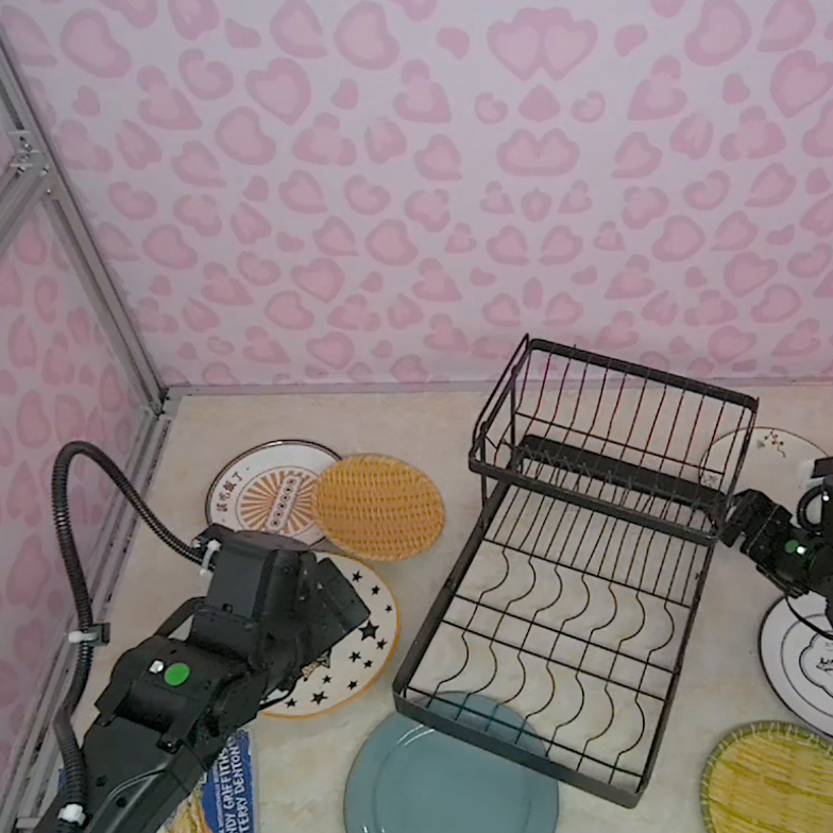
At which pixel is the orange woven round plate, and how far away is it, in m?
(375, 507), 1.065 m
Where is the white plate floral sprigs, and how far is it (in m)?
(774, 462), 0.889 m
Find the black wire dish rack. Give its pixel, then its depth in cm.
(558, 643), 93.3 cm
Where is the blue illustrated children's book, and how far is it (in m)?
(211, 820), 0.807 m
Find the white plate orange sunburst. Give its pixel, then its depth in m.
(272, 488), 1.105 m
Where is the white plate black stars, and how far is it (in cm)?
(363, 659), 93.5 cm
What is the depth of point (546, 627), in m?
0.945
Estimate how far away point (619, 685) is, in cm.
90.1
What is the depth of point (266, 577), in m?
0.565
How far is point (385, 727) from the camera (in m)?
0.881
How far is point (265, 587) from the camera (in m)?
0.567
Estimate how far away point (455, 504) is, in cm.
109.6
